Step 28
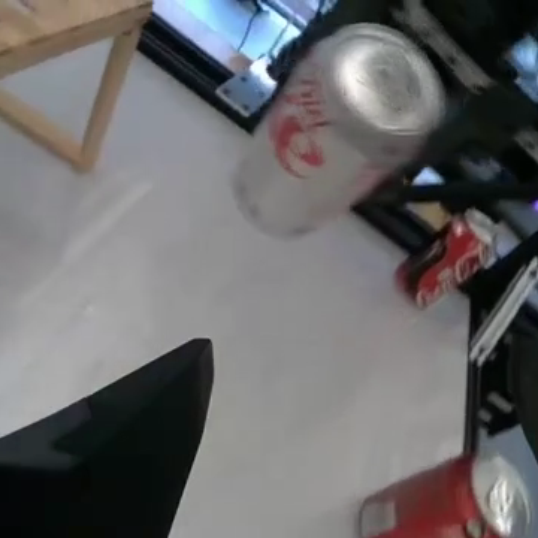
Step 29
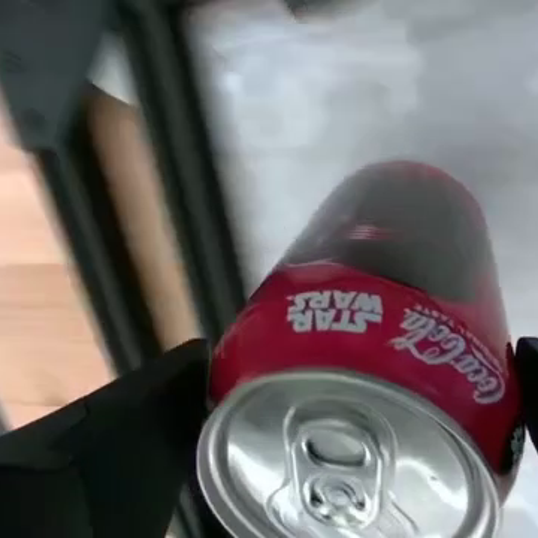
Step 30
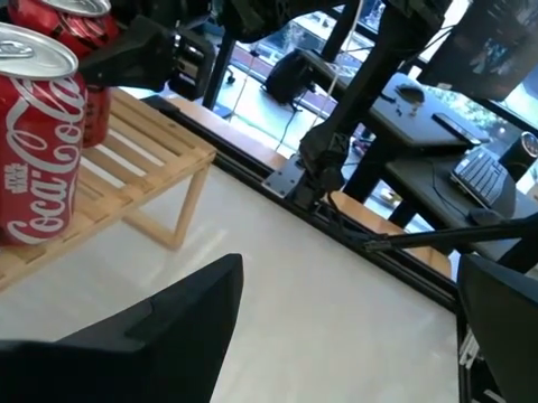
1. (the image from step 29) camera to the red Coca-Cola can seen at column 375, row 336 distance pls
Somewhere near 8 centimetres.
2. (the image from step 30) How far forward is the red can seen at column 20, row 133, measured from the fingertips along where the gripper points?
8 centimetres more.
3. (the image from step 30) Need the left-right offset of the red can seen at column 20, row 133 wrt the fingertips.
Best guess: 16 centimetres left.
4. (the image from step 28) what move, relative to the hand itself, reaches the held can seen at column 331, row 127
About 0 centimetres left, 4 centimetres up and 11 centimetres forward.
